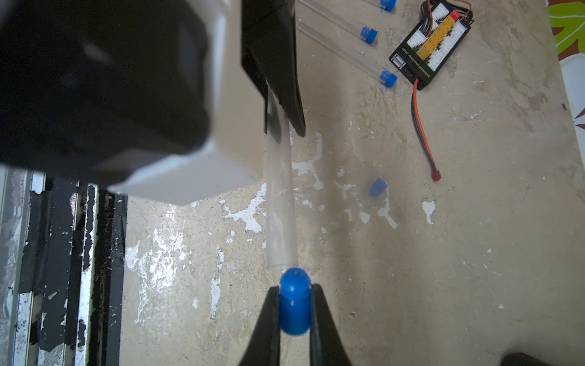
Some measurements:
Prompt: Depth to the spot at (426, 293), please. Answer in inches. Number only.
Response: 11

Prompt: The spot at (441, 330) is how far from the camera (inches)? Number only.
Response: 10

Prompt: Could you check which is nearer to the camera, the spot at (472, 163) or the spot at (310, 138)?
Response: spot at (310, 138)

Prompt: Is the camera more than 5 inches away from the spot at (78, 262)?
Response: yes

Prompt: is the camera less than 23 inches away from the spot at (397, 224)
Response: yes

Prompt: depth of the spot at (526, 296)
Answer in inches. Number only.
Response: 12

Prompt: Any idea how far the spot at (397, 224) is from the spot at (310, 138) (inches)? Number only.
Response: 6

